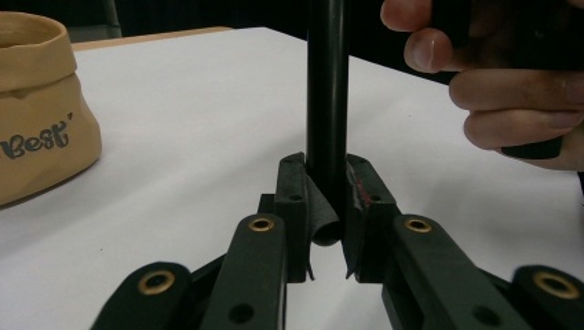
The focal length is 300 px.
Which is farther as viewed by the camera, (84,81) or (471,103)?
(84,81)

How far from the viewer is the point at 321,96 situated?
7.5 cm

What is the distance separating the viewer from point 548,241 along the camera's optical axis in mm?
189

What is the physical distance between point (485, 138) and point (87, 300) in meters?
0.196

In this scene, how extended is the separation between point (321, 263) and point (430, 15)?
0.134m

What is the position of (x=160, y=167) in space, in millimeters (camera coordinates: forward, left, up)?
(196, 87, -1)

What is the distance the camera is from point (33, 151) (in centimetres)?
14.8

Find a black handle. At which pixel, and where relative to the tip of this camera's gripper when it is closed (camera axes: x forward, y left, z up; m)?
(327, 103), offset (-0.039, 0.001, 0.023)

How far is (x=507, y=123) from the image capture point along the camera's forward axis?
0.462 ft

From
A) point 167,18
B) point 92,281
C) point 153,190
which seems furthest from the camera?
point 167,18

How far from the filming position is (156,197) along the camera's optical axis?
17.4 cm

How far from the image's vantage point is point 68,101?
0.512 ft

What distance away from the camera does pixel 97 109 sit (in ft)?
0.799

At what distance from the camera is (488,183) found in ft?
0.769

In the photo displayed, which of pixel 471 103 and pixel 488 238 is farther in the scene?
pixel 488 238

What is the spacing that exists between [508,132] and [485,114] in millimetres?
14

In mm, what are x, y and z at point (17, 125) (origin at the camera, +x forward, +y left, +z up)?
(139, 129, 19)

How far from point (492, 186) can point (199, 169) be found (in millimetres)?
221
